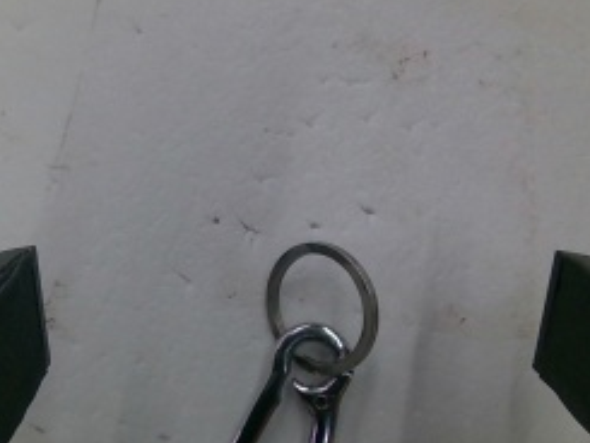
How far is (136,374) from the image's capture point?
12.2 cm

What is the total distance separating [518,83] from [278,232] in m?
0.07

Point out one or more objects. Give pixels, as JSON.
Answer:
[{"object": "thin round split ring", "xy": [321, 302]}]

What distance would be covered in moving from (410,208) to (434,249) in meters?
0.01

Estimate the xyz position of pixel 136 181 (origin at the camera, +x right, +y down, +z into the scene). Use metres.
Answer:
(-0.043, -0.011, 0.136)

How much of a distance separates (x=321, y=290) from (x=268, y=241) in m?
0.02

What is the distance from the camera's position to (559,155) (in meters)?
0.14

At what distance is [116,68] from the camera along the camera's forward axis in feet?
0.48

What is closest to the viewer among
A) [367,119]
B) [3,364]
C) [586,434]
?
[3,364]

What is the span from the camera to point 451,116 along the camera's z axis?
14.2 centimetres

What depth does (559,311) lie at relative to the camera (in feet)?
0.30

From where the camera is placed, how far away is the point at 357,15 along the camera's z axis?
150 mm

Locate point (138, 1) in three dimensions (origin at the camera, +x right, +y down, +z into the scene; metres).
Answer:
(-0.046, -0.065, 0.151)

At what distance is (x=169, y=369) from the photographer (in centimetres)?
12.3

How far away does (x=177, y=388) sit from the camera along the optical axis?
0.12 metres

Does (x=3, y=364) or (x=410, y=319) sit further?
(x=410, y=319)

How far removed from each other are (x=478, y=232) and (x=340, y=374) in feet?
0.16

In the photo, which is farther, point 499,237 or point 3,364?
point 499,237
